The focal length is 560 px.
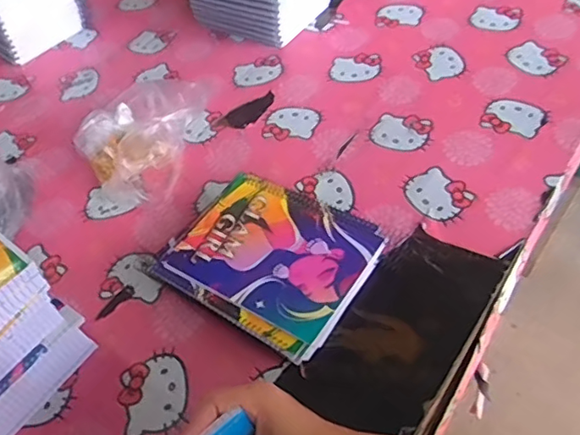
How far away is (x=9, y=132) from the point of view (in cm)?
89.4

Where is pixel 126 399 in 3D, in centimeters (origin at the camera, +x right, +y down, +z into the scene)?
(-16.9, 18.8, 57.8)

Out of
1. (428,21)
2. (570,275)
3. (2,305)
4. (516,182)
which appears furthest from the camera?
(570,275)

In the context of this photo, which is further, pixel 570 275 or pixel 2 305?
pixel 570 275

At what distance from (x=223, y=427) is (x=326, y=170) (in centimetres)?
43.3

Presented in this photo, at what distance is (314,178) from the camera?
2.469 ft

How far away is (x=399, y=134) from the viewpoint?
2.588 ft

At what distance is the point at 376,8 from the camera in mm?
1014

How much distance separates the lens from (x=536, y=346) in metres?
1.535

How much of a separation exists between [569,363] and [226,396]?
55.21 inches

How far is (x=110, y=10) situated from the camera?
3.730ft

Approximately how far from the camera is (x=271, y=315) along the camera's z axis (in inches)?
22.03

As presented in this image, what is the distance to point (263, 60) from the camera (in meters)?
0.944

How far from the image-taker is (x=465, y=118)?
0.796m

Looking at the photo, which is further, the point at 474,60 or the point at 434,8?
the point at 434,8

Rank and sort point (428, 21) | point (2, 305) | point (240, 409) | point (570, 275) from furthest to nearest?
point (570, 275) → point (428, 21) → point (2, 305) → point (240, 409)

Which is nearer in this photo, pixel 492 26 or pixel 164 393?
pixel 164 393

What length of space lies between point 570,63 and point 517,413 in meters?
0.961

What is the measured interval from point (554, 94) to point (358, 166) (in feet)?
1.036

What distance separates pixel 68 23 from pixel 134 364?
0.748m

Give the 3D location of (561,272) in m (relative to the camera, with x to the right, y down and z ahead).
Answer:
(0.837, 0.168, 1.721)

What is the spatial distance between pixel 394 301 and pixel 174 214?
0.311 m

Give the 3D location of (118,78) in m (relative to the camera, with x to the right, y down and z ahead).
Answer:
(-0.300, -0.244, 0.978)
